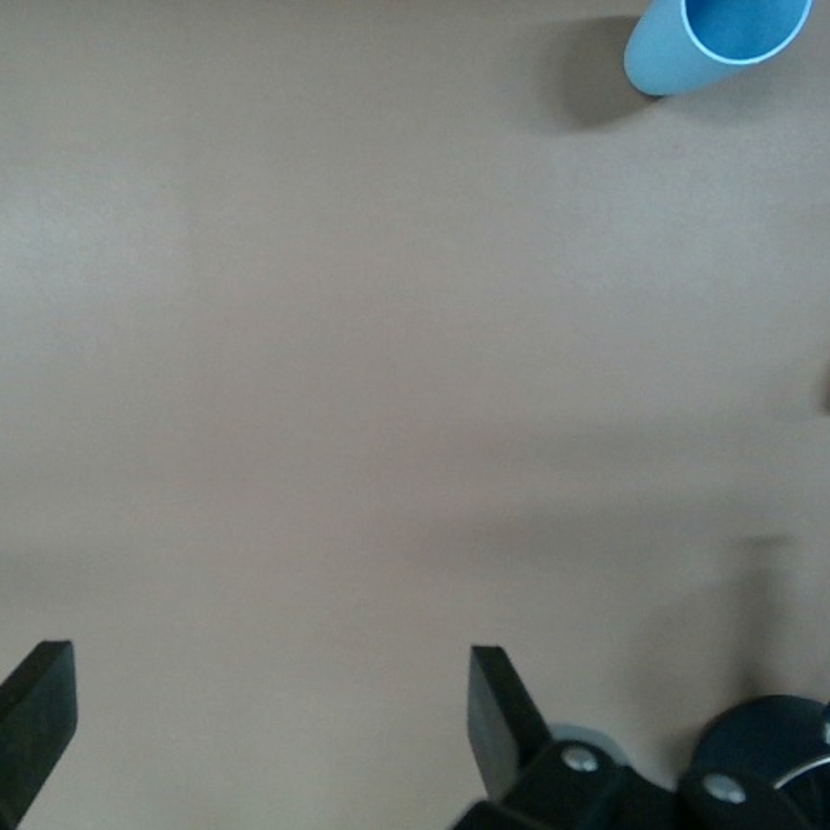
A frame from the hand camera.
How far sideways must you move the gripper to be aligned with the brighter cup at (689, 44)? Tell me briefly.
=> About 9.2 in to the right.
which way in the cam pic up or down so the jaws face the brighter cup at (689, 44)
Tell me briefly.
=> In the picture, up.
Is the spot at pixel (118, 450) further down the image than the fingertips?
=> No.
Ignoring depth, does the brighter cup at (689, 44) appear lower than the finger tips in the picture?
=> No.
